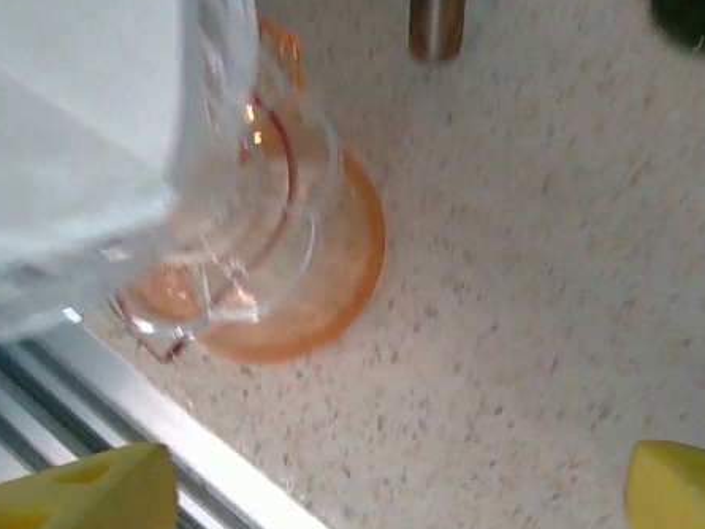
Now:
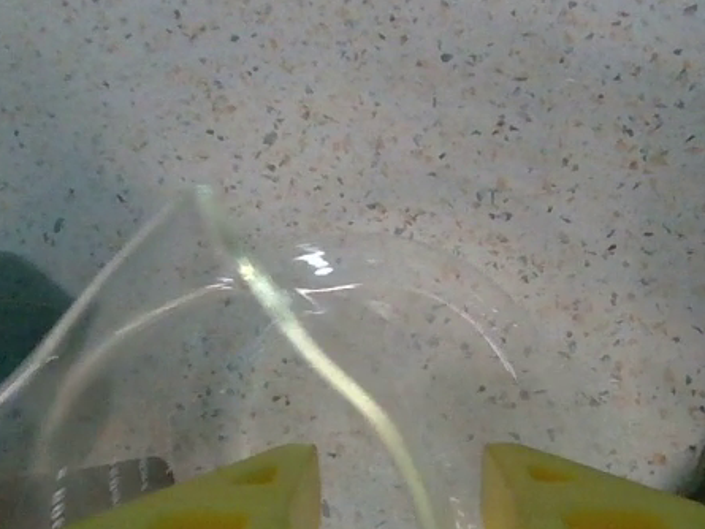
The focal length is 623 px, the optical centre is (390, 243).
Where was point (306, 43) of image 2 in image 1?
out of view
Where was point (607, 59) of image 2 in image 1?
out of view
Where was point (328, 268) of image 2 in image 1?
out of view
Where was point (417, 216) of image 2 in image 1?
out of view
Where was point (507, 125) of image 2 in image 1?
out of view
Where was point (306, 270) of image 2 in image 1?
out of view
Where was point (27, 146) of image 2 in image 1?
out of view
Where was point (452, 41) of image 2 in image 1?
out of view
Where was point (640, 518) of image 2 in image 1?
on the gripper
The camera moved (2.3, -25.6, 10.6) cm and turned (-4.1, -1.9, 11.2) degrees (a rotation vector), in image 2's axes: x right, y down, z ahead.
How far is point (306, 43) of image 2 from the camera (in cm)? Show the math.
In image 1: out of view, so can't triangulate
Depth by eye ≈ 20.6 cm
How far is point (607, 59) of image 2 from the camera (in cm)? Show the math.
In image 1: out of view, so can't triangulate
Depth by eye ≈ 18.3 cm
